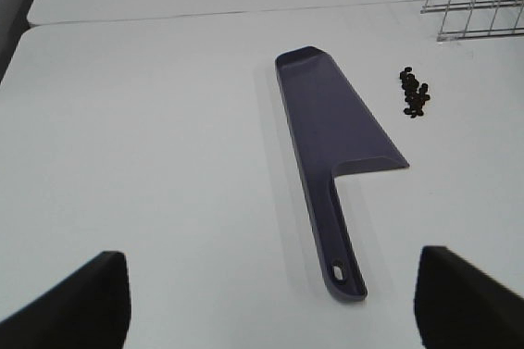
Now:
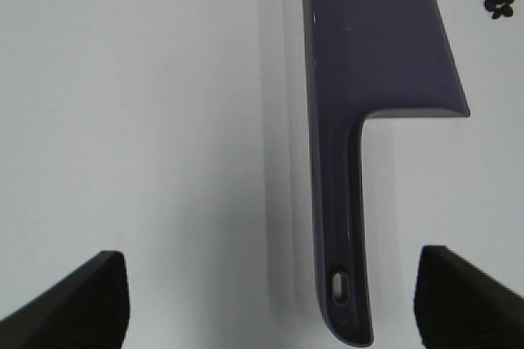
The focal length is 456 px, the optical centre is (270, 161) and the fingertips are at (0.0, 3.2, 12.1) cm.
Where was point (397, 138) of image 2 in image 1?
[363, 185]
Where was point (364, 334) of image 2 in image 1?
[360, 293]
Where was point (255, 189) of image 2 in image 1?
[270, 221]
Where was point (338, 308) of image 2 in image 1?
[340, 285]
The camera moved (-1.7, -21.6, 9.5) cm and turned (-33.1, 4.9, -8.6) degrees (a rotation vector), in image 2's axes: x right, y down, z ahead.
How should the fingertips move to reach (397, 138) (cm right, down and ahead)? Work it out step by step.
Same point in image 1: (363, 185)
Lens distortion: small
With the camera's turn undone = (363, 185) rotated by (33.1, -4.9, 8.6) degrees = (349, -87)
Parallax in y = -87 − 138 = -225 px
Pixels from centre = -87 − 161 = -248 px
Depth = (focal length × move down − pixels from centre × move ahead) ÷ parallax = (456 × (-21.6) − (-248) × 9.5) ÷ (-225) = (-9849.6 − (-2356)) ÷ (-225) = -7493.6 ÷ (-225) = 33.3 cm
Right of the camera = (x − centre x) × depth ÷ focal length = (397 − 270) × 33.3 ÷ 456 = 9.3 cm
Down from the camera = (y − centre y) × depth ÷ focal length = (138 − 161) × 33.3 ÷ 456 = -1.7 cm
Offset = (right, down, depth) − fingertips = (9.3, -1.7, 33.3) − (0.0, 3.2, 12.1) = (9.3, -4.9, 21.2) cm
Would closing now pinch that exact spot? no
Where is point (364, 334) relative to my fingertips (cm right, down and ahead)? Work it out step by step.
Same point in image 1: (360, 293)
Lens distortion: small
With the camera's turn undone = (360, 293) rotated by (33.1, -4.9, 8.6) degrees = (319, 32)
Parallax in y = 32 − 334 = -302 px
Pixels from centre = 32 − 161 = -129 px
Depth = (focal length × move down − pixels from centre × move ahead) ÷ parallax = (456 × (-21.6) − (-129) × 9.5) ÷ (-302) = (-9849.6 − (-1225.5)) ÷ (-302) = -8624.1 ÷ (-302) = 28.6 cm
Right of the camera = (x − centre x) × depth ÷ focal length = (364 − 270) × 28.6 ÷ 456 = 5.9 cm
Down from the camera = (y − centre y) × depth ÷ focal length = (334 − 161) × 28.6 ÷ 456 = 10.9 cm
Offset = (right, down, depth) − fingertips = (5.9, 10.9, 28.6) − (0.0, 3.2, 12.1) = (5.9, 7.7, 16.5) cm
Would closing now pinch that exact spot? no
